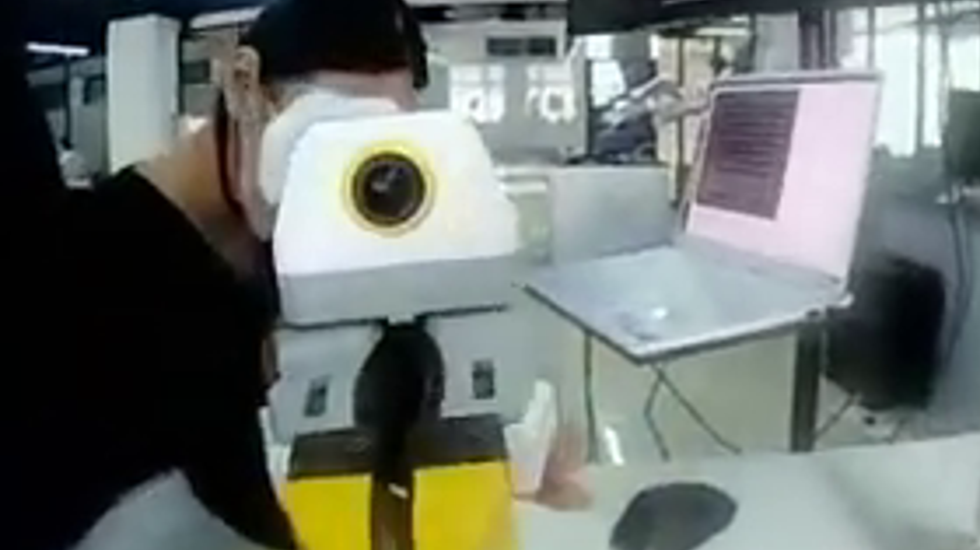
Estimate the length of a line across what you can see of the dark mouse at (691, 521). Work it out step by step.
True size ≈ 8.7 cm
Endpoints: (617, 521), (733, 521)
Size in pixels = 733 − 617 = 116 px
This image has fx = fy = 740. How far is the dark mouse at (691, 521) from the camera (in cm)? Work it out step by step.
Distance = focal length × true size ÷ size in pixels = 740 × 8.7 ÷ 116 = 55.5 cm
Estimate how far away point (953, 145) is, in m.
2.59
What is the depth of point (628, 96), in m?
5.09
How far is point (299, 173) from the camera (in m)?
0.21
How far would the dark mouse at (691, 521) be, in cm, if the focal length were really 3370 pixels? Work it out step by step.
Distance = focal length × true size ÷ size in pixels = 3370 × 8.7 ÷ 116 = 252.7 cm
